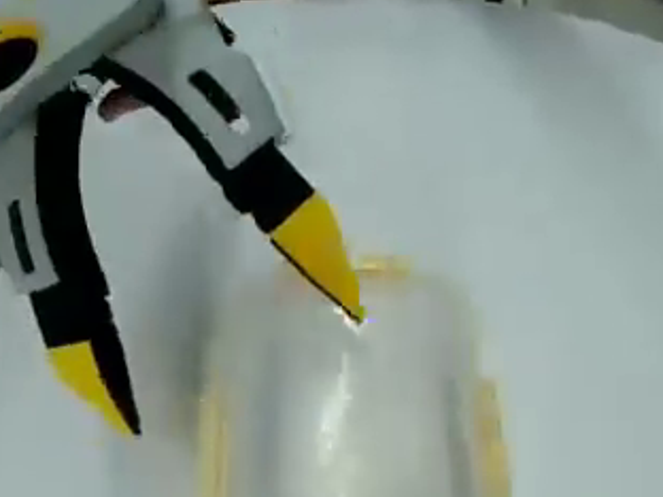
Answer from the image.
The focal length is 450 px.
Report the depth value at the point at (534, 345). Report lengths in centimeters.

About 25 cm

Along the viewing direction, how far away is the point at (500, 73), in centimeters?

About 45 cm

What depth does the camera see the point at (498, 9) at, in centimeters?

About 58 cm

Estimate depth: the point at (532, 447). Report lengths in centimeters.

About 21 cm

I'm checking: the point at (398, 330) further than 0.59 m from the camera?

No

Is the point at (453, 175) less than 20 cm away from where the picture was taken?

No

